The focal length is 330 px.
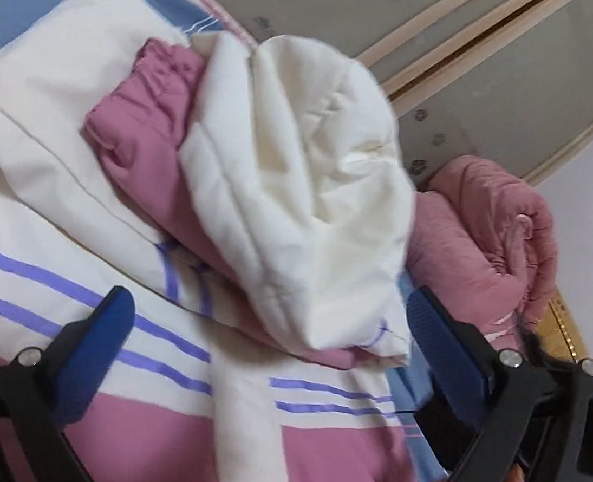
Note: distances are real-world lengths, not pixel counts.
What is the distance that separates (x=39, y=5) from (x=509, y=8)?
1.31 m

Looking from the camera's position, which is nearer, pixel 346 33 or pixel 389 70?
pixel 346 33

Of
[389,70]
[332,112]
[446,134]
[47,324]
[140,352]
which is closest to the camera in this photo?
[47,324]

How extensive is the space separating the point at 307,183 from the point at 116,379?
0.15 meters

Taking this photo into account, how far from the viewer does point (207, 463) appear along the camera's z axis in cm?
14.0

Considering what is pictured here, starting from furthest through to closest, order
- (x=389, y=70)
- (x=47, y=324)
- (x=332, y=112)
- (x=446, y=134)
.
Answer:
(x=446, y=134) > (x=389, y=70) > (x=332, y=112) > (x=47, y=324)

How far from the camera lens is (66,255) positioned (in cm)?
13.1

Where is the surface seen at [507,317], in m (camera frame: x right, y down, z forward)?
(0.678, 0.267, 0.898)

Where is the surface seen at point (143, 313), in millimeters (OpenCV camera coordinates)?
(-78, 40, 158)

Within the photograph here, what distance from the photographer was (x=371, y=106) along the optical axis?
224mm

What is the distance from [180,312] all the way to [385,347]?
208 millimetres

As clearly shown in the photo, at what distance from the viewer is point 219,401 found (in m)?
0.17

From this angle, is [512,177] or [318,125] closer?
[318,125]

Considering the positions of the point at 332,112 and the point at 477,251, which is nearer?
the point at 332,112

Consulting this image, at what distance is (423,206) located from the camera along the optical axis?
1.04 metres

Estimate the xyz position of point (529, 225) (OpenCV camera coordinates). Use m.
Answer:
(0.705, -0.019, 0.826)

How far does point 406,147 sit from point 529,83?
2.024ft

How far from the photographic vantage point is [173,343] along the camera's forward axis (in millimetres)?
166

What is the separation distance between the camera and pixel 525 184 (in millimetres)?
826

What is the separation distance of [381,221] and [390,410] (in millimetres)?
250

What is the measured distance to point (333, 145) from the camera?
0.21 m

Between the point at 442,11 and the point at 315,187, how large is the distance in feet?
3.22

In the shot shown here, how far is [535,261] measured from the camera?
0.90m
